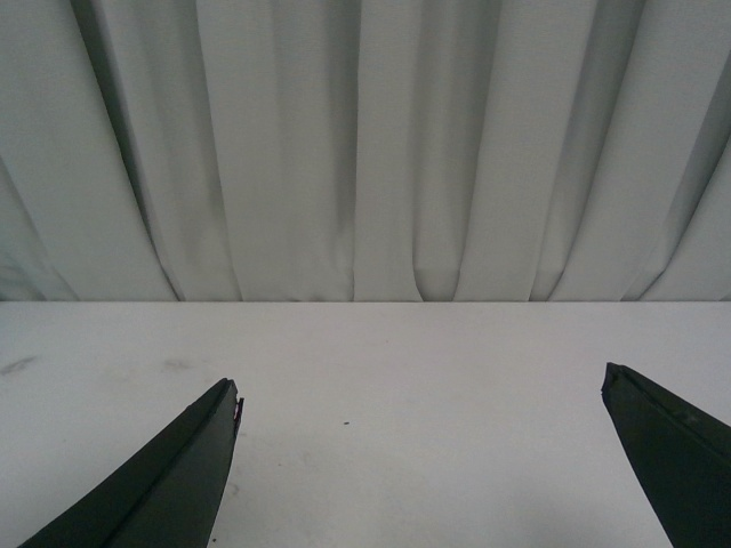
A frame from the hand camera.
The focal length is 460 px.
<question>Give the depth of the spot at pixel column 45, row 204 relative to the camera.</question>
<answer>roughly 49.4 centimetres</answer>
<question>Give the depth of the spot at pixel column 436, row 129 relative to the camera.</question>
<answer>roughly 45.6 centimetres</answer>
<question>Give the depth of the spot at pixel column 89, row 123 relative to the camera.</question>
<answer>roughly 44.2 centimetres</answer>
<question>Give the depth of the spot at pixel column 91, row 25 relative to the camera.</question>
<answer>roughly 41.2 centimetres</answer>
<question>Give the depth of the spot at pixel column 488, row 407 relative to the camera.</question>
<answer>roughly 43.7 centimetres</answer>
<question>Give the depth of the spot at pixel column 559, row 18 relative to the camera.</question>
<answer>roughly 37.6 centimetres</answer>
